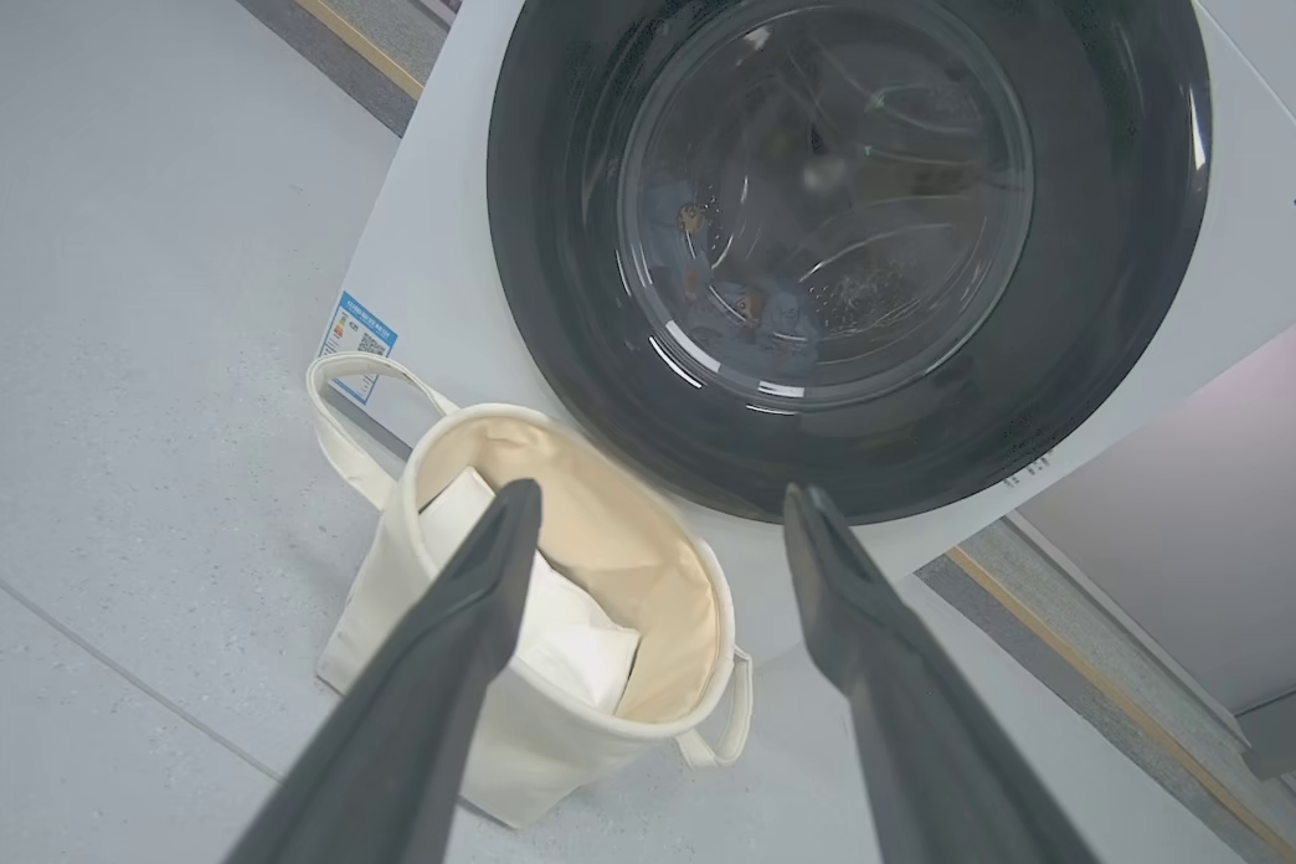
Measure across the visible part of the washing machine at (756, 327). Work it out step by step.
Actual size ≈ 82.4 cm
Edge pixels: (328, 327), (1284, 327)
Size in the image = 1284 − 328 = 956 px
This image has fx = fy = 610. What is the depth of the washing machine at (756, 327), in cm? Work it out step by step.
Depth = focal length × actual size / size in the image = 610 × 82.4 / 956 = 52.6 cm
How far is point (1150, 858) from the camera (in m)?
1.15
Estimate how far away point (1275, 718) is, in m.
1.58
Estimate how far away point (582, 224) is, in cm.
49.5
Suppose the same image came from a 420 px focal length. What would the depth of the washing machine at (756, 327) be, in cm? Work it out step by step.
Depth = focal length × actual size / size in the image = 420 × 82.4 / 956 = 36.2 cm
